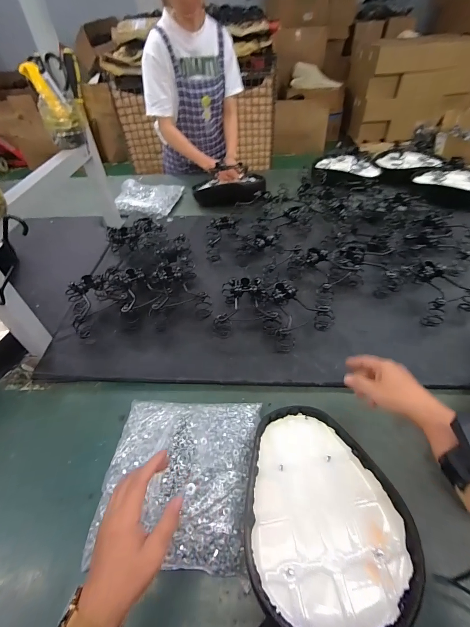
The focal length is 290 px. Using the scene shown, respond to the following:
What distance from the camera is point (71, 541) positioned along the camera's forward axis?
1.491 ft

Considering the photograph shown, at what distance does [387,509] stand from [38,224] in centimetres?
118.3

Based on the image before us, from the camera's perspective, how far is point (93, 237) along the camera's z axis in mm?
1081

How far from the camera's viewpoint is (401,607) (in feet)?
1.128

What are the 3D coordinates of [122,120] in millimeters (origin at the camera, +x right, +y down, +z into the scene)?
(-721, -1233, 1885)

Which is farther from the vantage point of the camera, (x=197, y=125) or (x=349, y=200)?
(x=197, y=125)

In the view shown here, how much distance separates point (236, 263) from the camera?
87.3 centimetres

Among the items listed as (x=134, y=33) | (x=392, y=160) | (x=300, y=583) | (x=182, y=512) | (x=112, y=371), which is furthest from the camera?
(x=134, y=33)

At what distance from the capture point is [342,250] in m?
0.803

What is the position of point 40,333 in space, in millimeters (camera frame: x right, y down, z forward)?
(-430, 45, 652)

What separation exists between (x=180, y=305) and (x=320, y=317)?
33.4 cm

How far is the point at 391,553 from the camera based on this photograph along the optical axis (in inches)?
15.15

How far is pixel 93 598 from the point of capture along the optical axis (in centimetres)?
28.2

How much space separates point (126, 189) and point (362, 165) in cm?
92.8

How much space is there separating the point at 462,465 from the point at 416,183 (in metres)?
1.104

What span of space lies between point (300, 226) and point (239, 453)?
2.345 feet

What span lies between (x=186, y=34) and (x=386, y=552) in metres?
1.499

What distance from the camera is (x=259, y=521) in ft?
1.331

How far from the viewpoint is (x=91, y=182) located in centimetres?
90.5

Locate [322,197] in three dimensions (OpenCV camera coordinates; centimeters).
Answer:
(29.8, -39.5, 100.3)

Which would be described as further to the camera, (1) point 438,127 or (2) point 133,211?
(1) point 438,127

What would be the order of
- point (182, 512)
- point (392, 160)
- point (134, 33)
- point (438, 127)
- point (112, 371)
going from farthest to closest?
point (438, 127) → point (134, 33) → point (392, 160) → point (112, 371) → point (182, 512)

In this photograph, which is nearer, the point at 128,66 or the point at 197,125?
the point at 197,125
